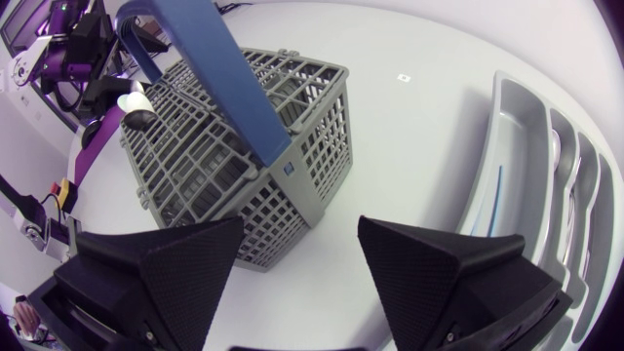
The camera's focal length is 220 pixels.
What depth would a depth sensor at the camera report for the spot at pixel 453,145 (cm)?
21.3 centimeters
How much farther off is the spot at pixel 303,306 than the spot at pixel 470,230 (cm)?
4.4 centimeters
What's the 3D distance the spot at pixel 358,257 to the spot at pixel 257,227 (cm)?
10.1 centimeters
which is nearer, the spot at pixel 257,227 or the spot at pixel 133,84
the spot at pixel 257,227
